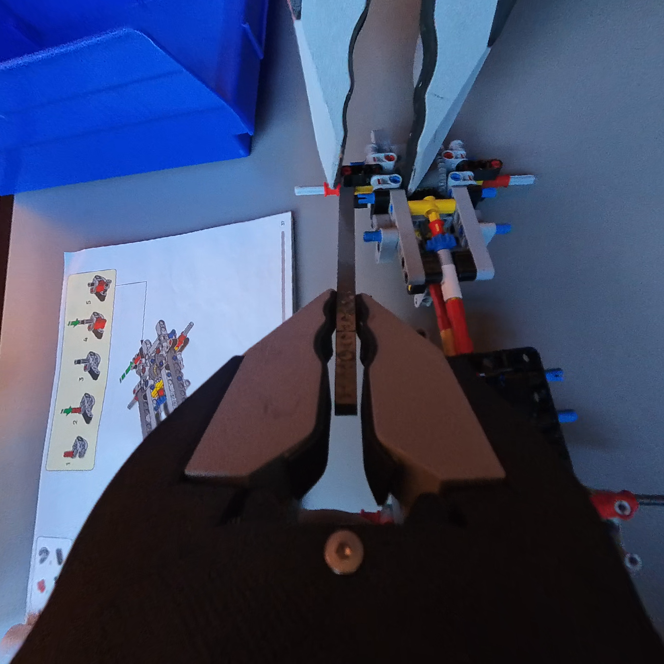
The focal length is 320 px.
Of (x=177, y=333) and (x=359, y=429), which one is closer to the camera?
(x=359, y=429)

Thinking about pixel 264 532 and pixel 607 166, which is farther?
pixel 607 166

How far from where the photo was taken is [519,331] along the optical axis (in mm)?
171

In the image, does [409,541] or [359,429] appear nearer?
[409,541]

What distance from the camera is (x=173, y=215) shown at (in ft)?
0.842

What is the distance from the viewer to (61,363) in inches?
10.08

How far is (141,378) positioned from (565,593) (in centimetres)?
25.1

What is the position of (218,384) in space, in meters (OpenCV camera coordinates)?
(-0.030, 0.014, 0.087)

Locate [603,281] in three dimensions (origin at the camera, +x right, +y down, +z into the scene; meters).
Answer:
(0.143, -0.027, 0.163)

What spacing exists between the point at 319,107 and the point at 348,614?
0.547 ft

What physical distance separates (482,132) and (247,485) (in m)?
0.232

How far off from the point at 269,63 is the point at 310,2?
0.563 ft

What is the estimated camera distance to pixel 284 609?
4.5 cm

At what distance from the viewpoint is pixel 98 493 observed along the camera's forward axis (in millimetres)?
225

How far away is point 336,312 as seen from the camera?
130 millimetres

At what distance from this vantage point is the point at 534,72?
192 mm

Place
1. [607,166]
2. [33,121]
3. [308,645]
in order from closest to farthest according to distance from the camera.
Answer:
[308,645] < [607,166] < [33,121]

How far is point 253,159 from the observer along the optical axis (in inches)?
9.61

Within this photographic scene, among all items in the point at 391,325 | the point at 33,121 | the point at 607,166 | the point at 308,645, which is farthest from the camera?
the point at 33,121

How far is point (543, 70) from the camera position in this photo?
19.1cm

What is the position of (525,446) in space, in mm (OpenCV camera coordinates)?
(42, 25, 68)

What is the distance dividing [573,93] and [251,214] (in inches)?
8.54

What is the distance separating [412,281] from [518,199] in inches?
3.97
